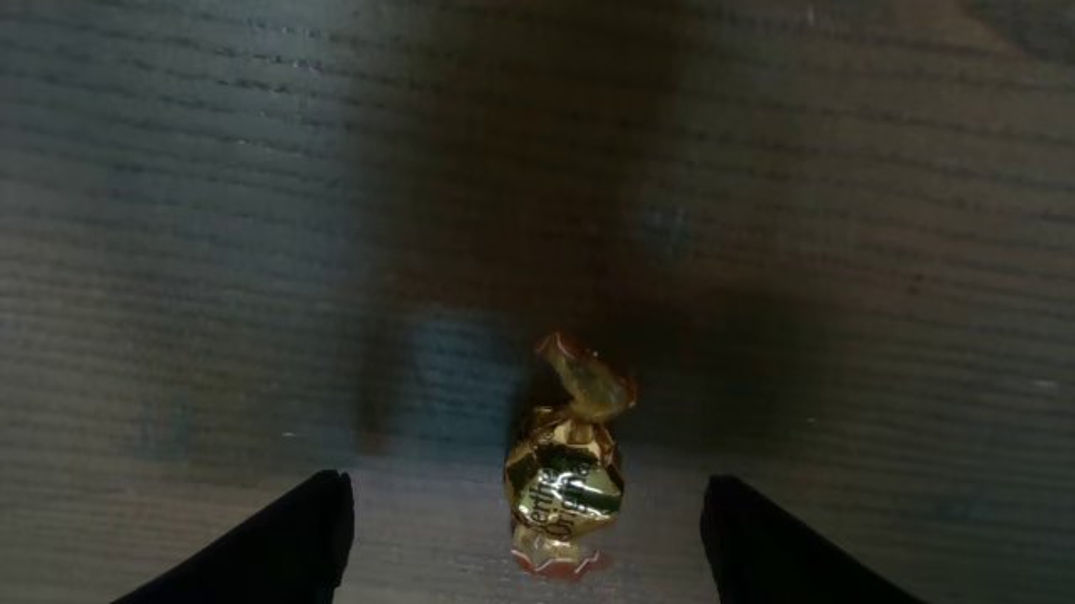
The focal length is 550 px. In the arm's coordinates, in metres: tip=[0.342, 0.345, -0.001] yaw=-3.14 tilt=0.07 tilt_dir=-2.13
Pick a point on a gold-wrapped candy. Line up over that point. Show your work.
Gold-wrapped candy: at (563, 479)
Where the gripper would land: (535, 475)
Error right in the image ≈ 0.004 m
Error up in the image ≈ 0.004 m
Image right, in the arm's axes = (cos(yaw), sin(yaw)) = (cos(-3.14), sin(-3.14)) = (-1.000, -0.002)
Image up, in the arm's axes = (-sin(yaw), cos(yaw)) = (0.002, -1.000)
Move = error right * image right + error up * image up = 0.004 * (-1.000, -0.002) + 0.004 * (0.002, -1.000) = (-0.004, -0.004) m
Target = tip + move = (0.342, 0.345) + (-0.004, -0.004) = (0.338, 0.341) m
Distance to move = sqrt((-0.004)^2 + (-0.004)^2) = 0.006 m
Lined up already (within 0.02 m)? 0.006 < 0.02, so yes
